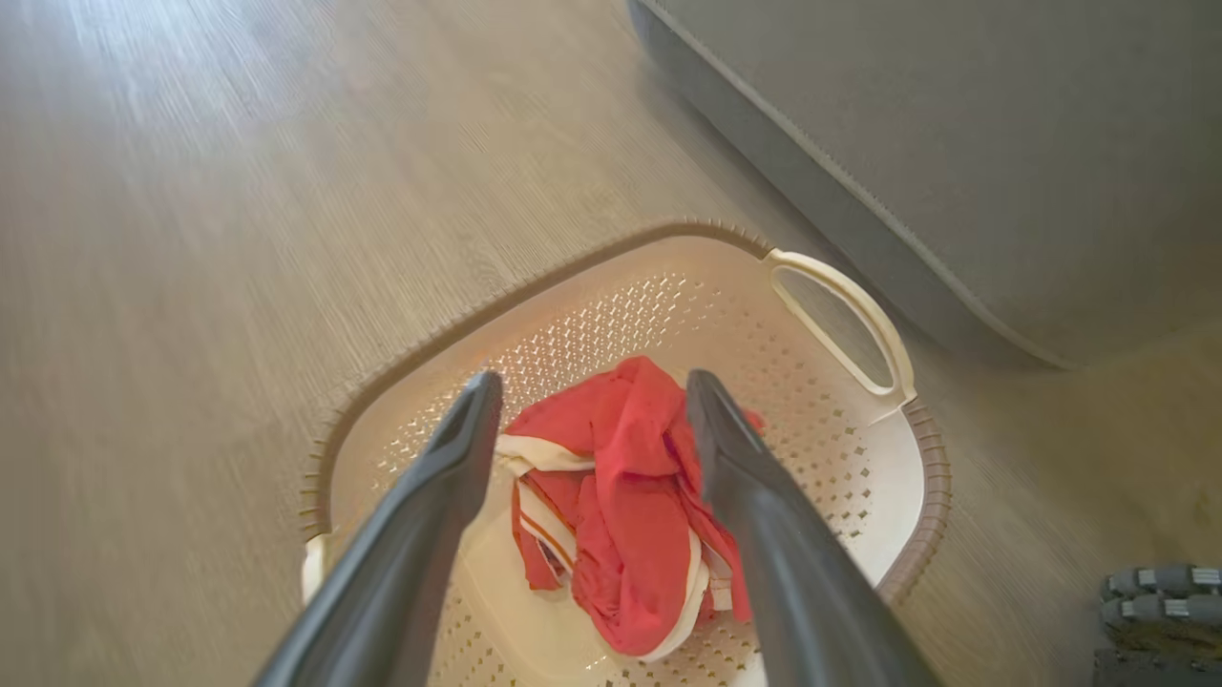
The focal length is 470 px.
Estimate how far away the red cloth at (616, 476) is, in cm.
25.9
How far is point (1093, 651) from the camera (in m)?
0.351
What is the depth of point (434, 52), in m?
0.545
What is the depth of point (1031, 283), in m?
0.295
